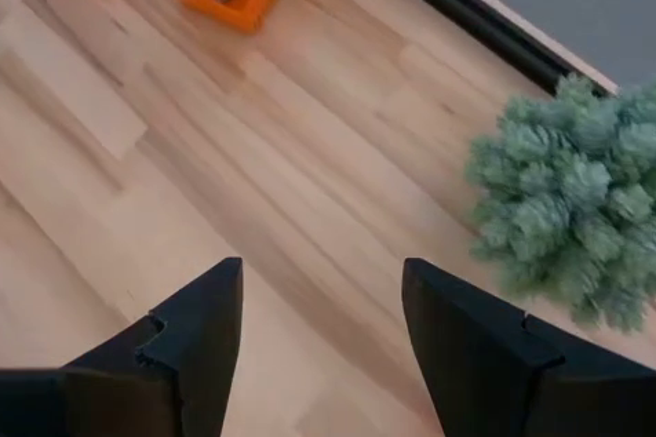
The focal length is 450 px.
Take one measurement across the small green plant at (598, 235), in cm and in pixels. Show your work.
True size: about 12.3 cm
Edges: (598, 95), (598, 320)
Apparent size = 320 - 95 = 225 px
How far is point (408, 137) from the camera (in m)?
0.379
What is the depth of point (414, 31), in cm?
39.6
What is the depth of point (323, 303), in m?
0.362
